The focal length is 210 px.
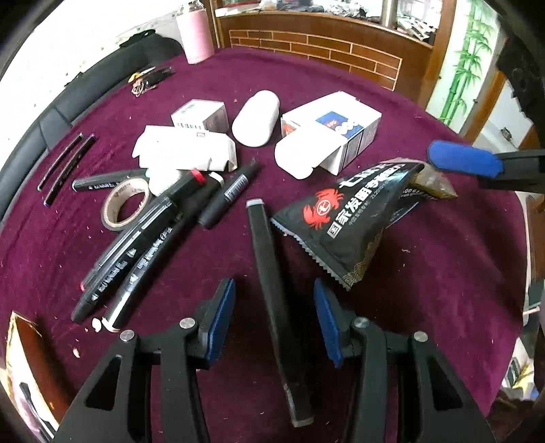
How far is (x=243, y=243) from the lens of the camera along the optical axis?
14.1 centimetres

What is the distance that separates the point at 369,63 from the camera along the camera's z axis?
56.0cm

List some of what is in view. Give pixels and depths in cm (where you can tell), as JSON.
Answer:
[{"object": "gold-edged tray", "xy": [24, 367]}, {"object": "red crab", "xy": [324, 208], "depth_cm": 11.6}, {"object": "white bottle", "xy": [255, 117], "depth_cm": 16.1}, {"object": "blue-and-white box", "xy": [334, 133], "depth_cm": 14.2}, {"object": "maroon cloth", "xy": [425, 290], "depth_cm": 11.6}, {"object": "pink flask", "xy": [196, 34]}]

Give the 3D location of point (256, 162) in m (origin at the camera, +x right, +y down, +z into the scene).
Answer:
(-0.014, -0.056, 0.165)

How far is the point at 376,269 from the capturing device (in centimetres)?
12.7

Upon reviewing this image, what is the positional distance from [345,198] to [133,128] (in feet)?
0.990

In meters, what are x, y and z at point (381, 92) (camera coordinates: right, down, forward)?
(0.167, -0.214, 0.238)

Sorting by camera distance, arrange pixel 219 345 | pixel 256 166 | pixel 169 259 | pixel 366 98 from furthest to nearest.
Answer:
pixel 366 98 > pixel 256 166 > pixel 169 259 > pixel 219 345

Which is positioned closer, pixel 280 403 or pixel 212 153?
pixel 280 403

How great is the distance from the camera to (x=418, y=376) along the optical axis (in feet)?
0.147

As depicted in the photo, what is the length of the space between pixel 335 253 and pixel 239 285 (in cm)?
6.3

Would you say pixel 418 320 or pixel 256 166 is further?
pixel 256 166

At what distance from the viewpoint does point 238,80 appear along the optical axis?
0.265m

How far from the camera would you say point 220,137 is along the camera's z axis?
0.153 metres

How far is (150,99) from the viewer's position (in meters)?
0.269

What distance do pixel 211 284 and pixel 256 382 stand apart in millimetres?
69

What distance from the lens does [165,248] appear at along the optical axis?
0.429 feet

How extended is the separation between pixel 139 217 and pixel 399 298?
0.607 feet
